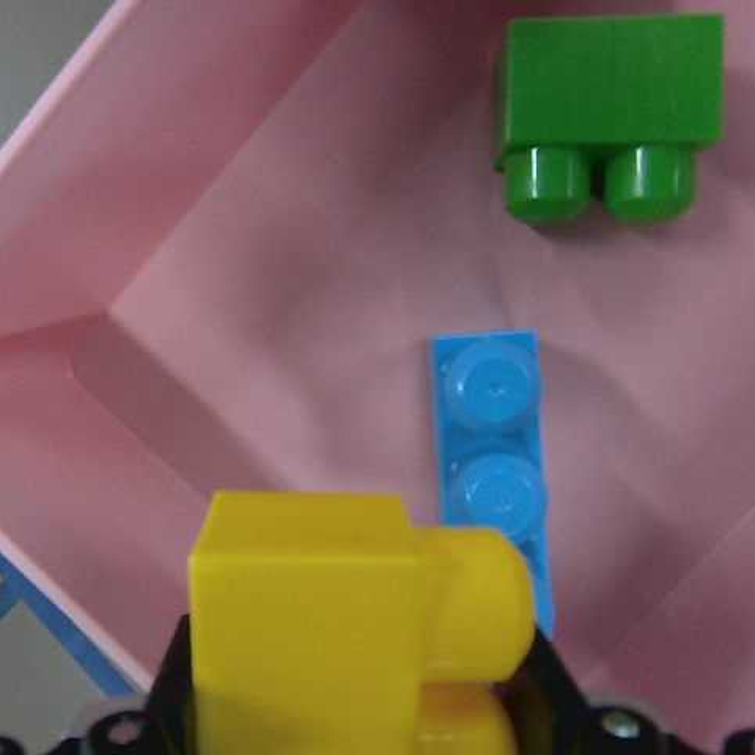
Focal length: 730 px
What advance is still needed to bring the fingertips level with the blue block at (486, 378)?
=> around 4.6 centimeters
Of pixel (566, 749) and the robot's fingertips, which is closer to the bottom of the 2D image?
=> pixel (566, 749)
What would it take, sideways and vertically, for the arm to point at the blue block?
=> right by 3.7 centimeters / up by 5.3 centimeters
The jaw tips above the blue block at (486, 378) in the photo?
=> no
